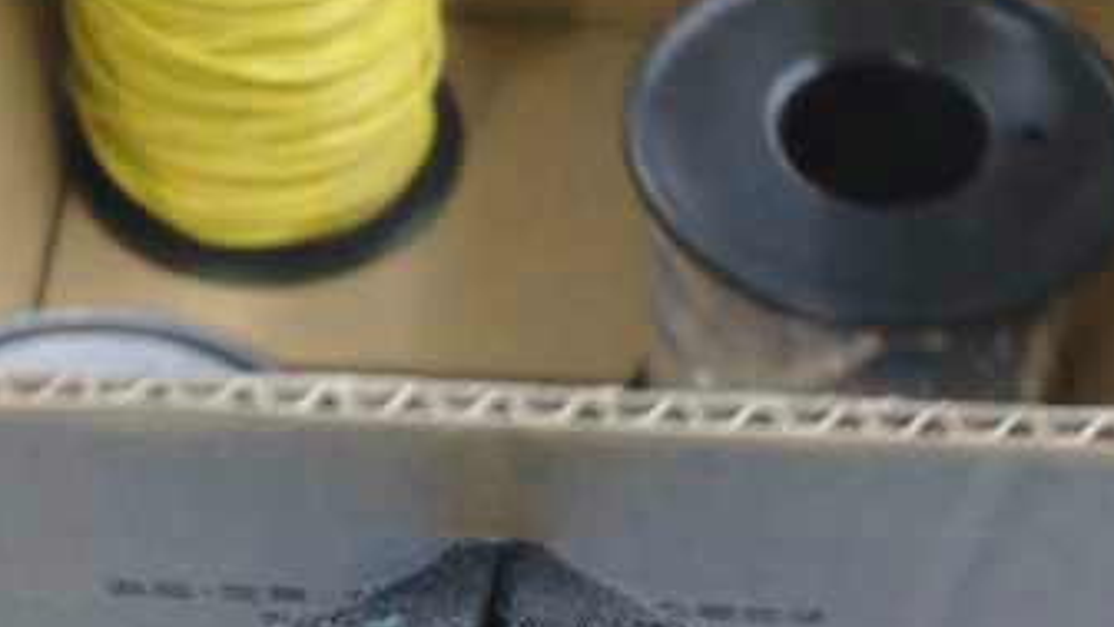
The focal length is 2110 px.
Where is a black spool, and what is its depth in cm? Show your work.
Position in the image: (890, 147)
Endpoints: (666, 37), (1089, 272)
Apparent size = √((1089 − 666)² + (272 − 37)²) = 484 px
Actual size ≈ 7.7 cm
Distance from the camera = focal length × actual size / apparent size = 2110 × 7.7 / 484 = 33.6 cm
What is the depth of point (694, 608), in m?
0.16
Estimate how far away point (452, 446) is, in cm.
13.6
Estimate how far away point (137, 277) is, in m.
0.40
